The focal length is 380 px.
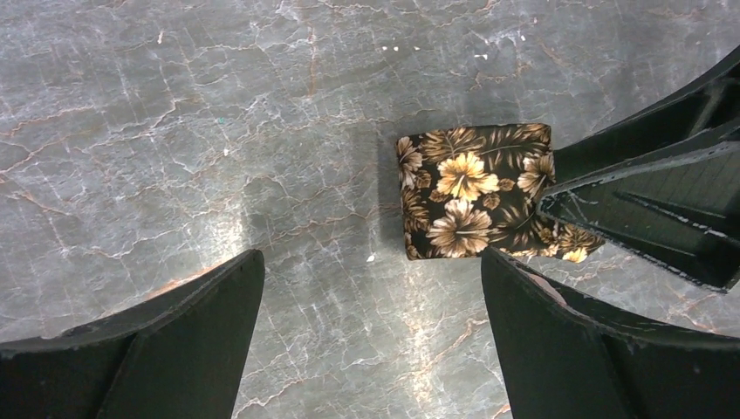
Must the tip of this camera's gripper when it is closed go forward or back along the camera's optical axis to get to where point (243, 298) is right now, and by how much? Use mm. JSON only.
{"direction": "back", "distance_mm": 24}

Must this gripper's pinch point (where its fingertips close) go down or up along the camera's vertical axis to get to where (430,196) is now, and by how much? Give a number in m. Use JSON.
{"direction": "up", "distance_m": 0.026}

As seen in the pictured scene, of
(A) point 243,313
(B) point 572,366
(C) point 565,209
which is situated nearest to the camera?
(B) point 572,366

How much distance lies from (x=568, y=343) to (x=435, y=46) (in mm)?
208

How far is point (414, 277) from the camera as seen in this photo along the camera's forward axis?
9.49 inches

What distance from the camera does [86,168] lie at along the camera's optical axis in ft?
0.667

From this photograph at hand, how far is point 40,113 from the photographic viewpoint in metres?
0.199

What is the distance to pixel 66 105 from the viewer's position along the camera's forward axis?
20.1cm

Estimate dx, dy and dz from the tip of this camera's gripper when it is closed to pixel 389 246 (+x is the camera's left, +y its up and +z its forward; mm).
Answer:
(-11, -4, 88)

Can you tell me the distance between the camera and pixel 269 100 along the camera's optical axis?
0.727 feet

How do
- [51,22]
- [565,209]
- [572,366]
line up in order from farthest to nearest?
[51,22] → [565,209] → [572,366]

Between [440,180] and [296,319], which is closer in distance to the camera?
[440,180]

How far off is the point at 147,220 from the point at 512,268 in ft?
0.638

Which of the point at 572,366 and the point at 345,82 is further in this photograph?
the point at 345,82

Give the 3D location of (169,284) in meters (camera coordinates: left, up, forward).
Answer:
(0.117, -0.042, 0.213)

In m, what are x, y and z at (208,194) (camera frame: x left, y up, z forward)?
(0.096, 0.009, 0.216)

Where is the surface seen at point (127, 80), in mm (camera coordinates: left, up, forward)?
(137, 72, 207)

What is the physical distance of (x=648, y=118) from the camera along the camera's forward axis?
184 millimetres

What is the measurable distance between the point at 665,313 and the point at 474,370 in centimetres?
15.8

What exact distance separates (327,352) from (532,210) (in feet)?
0.476

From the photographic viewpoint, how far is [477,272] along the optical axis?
0.250 m

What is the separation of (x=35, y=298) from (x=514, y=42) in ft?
1.059

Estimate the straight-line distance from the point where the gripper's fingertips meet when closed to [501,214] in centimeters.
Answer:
7.9

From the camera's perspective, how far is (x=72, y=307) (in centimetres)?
20.3

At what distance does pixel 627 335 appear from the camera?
6.6 centimetres

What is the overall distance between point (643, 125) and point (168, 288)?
26.7 centimetres

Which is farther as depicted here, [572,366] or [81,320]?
[81,320]
